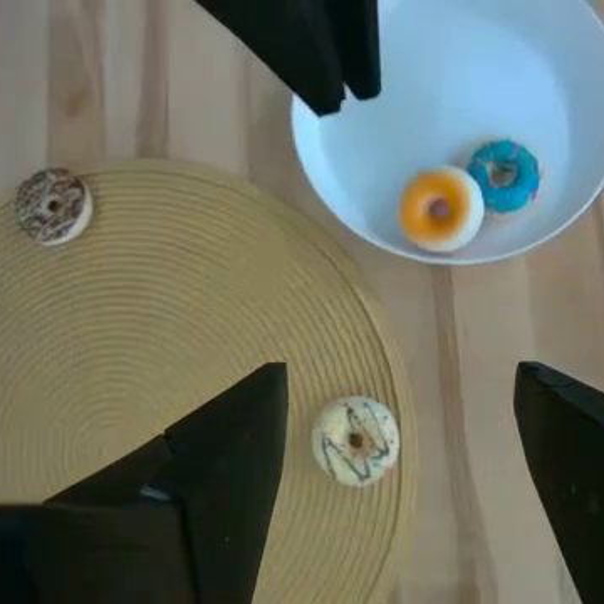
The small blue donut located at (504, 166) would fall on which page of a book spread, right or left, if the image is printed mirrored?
left

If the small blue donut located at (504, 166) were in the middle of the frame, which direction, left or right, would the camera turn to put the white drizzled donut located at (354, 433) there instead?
left

